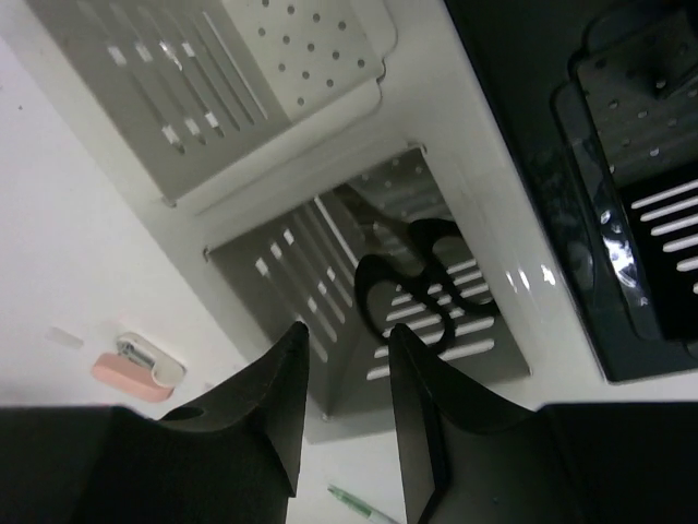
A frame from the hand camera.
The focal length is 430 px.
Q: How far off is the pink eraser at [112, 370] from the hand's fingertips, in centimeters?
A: Around 27.6 centimeters.
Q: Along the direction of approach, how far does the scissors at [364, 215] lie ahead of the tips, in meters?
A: Around 0.083 meters.
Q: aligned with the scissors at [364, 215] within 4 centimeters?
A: Yes.
